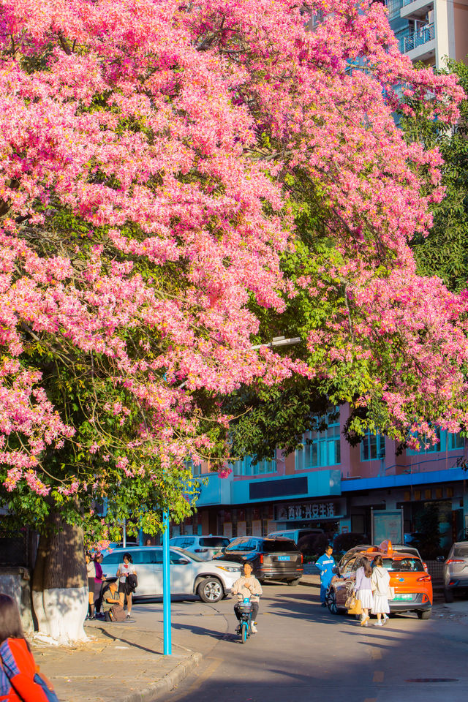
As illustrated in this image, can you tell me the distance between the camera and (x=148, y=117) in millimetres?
11469

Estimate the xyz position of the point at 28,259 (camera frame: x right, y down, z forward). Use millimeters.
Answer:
(-2258, -1010, 9906)

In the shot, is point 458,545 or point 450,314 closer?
point 450,314

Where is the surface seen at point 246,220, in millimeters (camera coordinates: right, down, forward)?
(156, -1692, 11664)

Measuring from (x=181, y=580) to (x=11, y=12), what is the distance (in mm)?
20823

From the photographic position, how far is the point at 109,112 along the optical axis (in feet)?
37.1

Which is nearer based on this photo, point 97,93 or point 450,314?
point 97,93

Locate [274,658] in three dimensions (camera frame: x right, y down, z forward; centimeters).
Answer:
(67, 509, 1488)

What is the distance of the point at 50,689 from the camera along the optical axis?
4910 mm

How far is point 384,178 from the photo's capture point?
16.2 meters

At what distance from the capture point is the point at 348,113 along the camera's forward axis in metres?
16.2

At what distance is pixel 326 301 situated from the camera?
55.6ft

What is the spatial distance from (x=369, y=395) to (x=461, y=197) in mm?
7982

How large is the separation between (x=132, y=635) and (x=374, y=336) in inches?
304

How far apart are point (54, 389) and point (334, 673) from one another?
567 centimetres

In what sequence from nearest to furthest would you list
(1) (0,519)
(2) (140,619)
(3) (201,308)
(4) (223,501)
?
(3) (201,308), (1) (0,519), (2) (140,619), (4) (223,501)

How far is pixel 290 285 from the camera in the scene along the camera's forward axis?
47.6 feet

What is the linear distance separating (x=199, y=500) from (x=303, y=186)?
48.5 metres

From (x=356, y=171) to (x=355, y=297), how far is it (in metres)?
2.25

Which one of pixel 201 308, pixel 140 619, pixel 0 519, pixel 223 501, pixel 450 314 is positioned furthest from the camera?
pixel 223 501

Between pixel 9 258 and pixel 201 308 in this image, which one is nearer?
pixel 9 258

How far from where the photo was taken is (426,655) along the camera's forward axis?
14.6 m

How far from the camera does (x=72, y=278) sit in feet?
33.1
